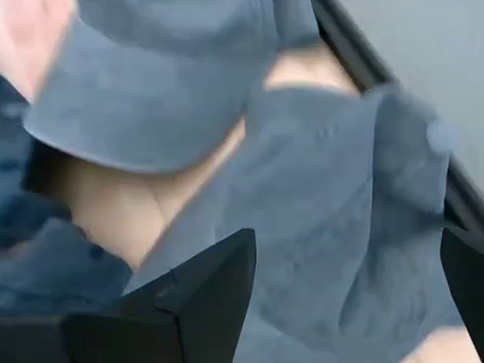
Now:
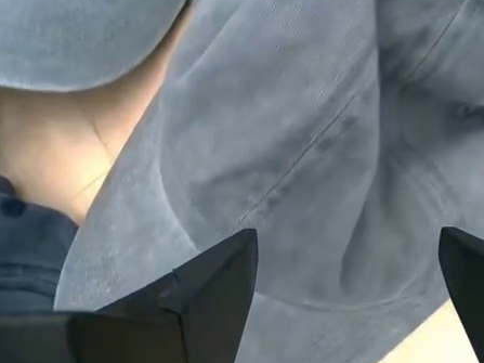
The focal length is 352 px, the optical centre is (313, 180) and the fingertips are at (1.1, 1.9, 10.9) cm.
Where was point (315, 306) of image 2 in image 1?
[320, 342]
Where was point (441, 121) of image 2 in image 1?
[411, 222]
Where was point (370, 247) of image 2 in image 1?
[359, 305]
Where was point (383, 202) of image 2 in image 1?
[370, 275]
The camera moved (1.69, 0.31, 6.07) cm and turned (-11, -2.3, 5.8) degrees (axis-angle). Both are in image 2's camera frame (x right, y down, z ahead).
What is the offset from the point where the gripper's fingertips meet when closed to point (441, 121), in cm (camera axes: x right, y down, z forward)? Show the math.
In image 1: (411, 222)
Lens distortion: small
Corrected for the turn = (411, 222) rotated by (11, 2.3, -5.8) degrees = (427, 143)
Parallax in y = 143 - 121 = 22 px
Pixels from centre = 143 - 180 = -37 px
Depth = (focal length · move down - pixels from centre · move ahead) / parallax = (352 · 0.31 - (-37) · 6.07) / 22 = (109.12 - (-224.59)) / 22 = 333.71 / 22 = 15.2 cm
Right of the camera = (x - centre x) · depth / focal length = (441 - 313) · 15.2 / 352 = 5.5 cm
Down from the camera = (y - centre y) · depth / focal length = (121 - 180) · 15.2 / 352 = -2.5 cm
Offset = (right, down, depth) - fingertips = (5.5, -2.5, 15.2) - (1.1, 1.9, 10.9) = (4.4, -4.4, 4.3) cm
Between the fingers? no
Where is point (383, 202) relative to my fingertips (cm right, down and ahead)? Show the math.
In image 1: (370, 275)
Lens distortion: small
Corrected for the turn = (370, 275) rotated by (11, 2.3, -5.8) degrees = (388, 199)
Parallax in x = 388 - 383 = 5 px, too small to triangulate
Estimated depth ≈ 14.0 cm
Right of the camera = (x - centre x) · depth / focal length = (383 - 313) · 14.0 / 352 = 2.8 cm
Down from the camera = (y - centre y) · depth / focal length = (202 - 180) · 14.0 / 352 = 0.9 cm
Offset = (right, down, depth) - fingertips = (2.8, 0.9, 14.0) - (1.1, 1.9, 10.9) = (1.7, -1.0, 3.1) cm
Between the fingers? no
